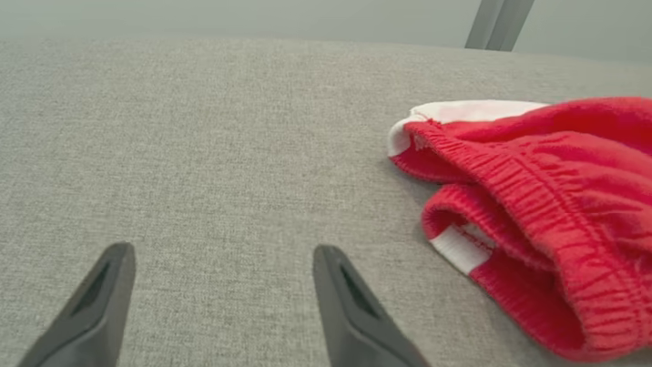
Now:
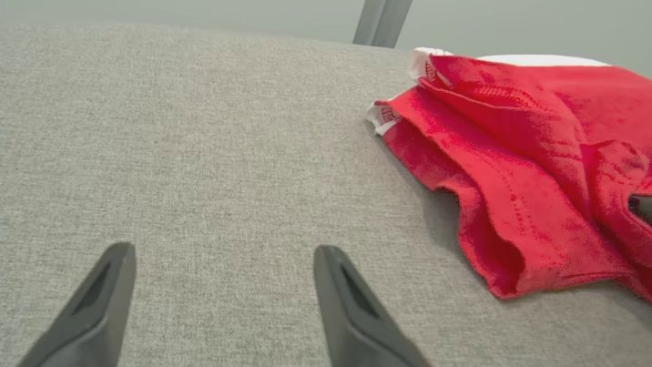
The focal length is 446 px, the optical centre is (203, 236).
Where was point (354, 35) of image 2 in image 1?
[467, 39]
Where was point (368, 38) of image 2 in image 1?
[482, 42]
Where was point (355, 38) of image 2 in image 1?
[467, 43]
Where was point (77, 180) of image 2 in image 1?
[225, 220]
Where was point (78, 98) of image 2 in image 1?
[212, 129]
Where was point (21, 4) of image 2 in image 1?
[122, 22]
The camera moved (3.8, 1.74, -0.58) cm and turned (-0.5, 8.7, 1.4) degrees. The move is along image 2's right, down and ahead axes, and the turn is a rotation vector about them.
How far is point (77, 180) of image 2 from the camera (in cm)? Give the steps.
Same point in image 1: (225, 220)
Lens distortion: small
With the camera's turn undone = (225, 220) rotated by (0.5, -8.7, -1.4) degrees = (157, 216)
Parallax in x = 157 - 77 = 80 px
Pixels from centre = 157 - 203 = -46 px
Depth = (focal length * move right - pixels from centre * move ahead) / parallax = (446 * 3.8 - (-46) * (-0.58)) / 80 = (1694.8 - 26.68) / 80 = 1668.12 / 80 = 20.9 cm
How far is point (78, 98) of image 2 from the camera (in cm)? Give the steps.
Same point in image 1: (212, 129)
Lens distortion: small
With the camera's turn undone = (212, 129) rotated by (0.5, -8.7, -1.4) degrees = (141, 125)
Parallax in x = 141 - 78 = 63 px
Pixels from centre = 141 - 203 = -62 px
Depth = (focal length * move right - pixels from centre * move ahead) / parallax = (446 * 3.8 - (-62) * (-0.58)) / 63 = (1694.8 - 35.96) / 63 = 1658.84 / 63 = 26.3 cm
